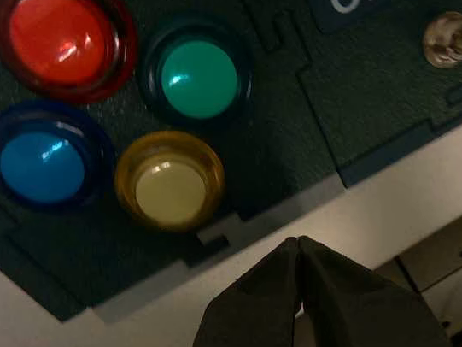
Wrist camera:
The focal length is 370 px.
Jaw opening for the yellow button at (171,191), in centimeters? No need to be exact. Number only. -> 3
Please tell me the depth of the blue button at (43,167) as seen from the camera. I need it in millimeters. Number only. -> 99
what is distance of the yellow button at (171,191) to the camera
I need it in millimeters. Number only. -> 110
